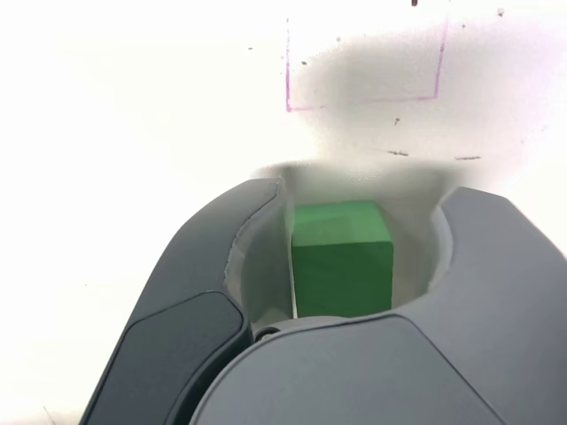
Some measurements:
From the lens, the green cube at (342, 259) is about 0.128 metres away.
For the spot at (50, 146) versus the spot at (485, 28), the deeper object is the spot at (50, 146).
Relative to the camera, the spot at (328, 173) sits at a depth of 0.163 metres.
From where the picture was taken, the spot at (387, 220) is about 0.171 metres away.
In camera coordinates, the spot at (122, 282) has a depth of 0.199 metres.
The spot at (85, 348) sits 0.225 metres from the camera.
